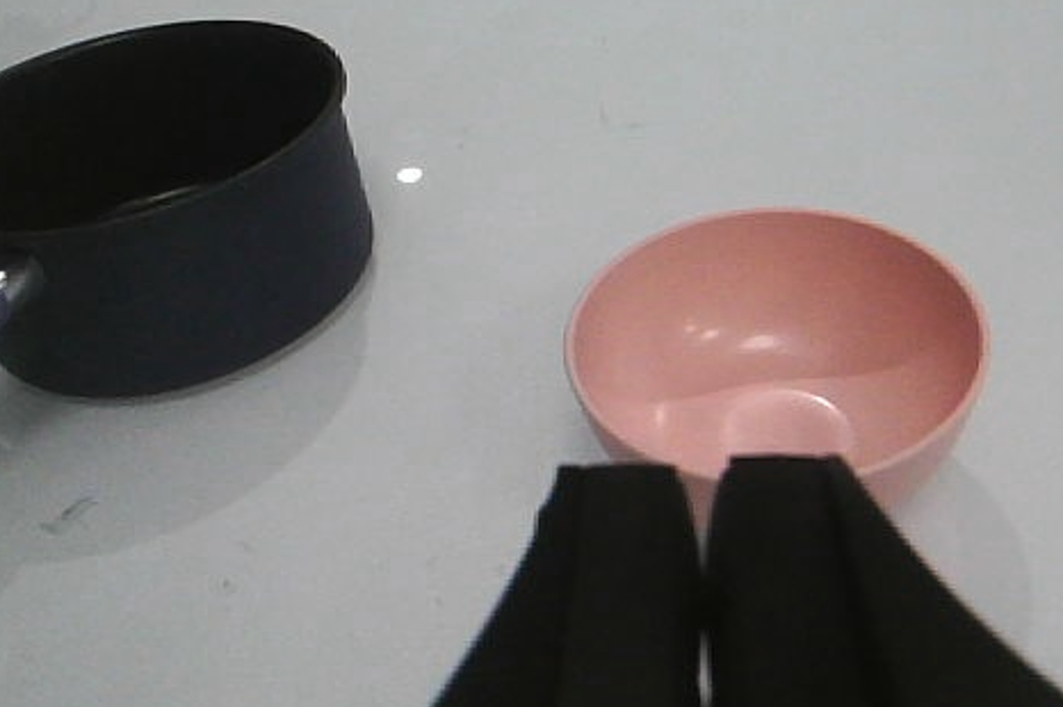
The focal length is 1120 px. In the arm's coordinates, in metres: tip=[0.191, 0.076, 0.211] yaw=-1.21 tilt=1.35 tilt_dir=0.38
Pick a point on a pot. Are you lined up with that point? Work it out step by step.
Pot: pixel (163, 220)
Spot straight below the gripper: (705, 546)
Gap right in the picture ≈ -0.191 m
Gap up in the picture ≈ 0.246 m
Picture right, in the arm's axes = (cos(yaw), sin(yaw)) = (cos(-1.21), sin(-1.21)) = (0.353, -0.936)
Picture up, in the arm's axes = (-sin(yaw), cos(yaw)) = (0.936, 0.353)
Move = gap right × picture right + gap up × picture up = -0.191 × (0.353, -0.936) + 0.246 × (0.936, 0.353) = (0.163, 0.266) m
Target = tip + move = (0.191, 0.076) + (0.163, 0.266) = (0.354, 0.342) m
Length of the move = √(0.163² + 0.266²) = 0.312 m
Lined up (within 0.02 m)? 0.312 ≥ 0.02, so no
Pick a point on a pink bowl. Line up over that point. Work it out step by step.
Pink bowl: pixel (744, 331)
Spot straight below the gripper: (705, 546)
Gap right in the picture ≈ 0.002 m
Gap up in the picture ≈ 0.247 m
Picture right, in the arm's axes = (cos(yaw), sin(yaw)) = (cos(-1.21), sin(-1.21)) = (0.353, -0.936)
Picture up, in the arm's axes = (-sin(yaw), cos(yaw)) = (0.936, 0.353)
Move = gap right × picture right + gap up × picture up = 0.002 × (0.353, -0.936) + 0.247 × (0.936, 0.353) = (0.232, 0.085) m
Target = tip + move = (0.191, 0.076) + (0.232, 0.085) = (0.423, 0.161) m
Length of the move = √(0.232² + 0.085²) = 0.247 m
Already lined up (within 0.02 m)? 0.247 ≥ 0.02, so no
